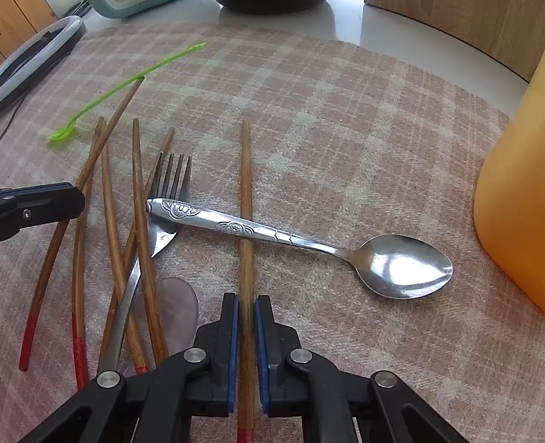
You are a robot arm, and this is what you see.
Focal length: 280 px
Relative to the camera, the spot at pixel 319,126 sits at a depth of 16.8 cm.
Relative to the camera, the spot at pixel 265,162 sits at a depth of 16.0 cm.
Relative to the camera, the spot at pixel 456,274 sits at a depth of 12.7 cm.
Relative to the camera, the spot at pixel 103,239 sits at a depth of 14.8 cm.
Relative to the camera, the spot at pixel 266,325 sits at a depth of 9.4 cm.
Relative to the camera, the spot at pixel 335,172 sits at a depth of 15.5 cm.
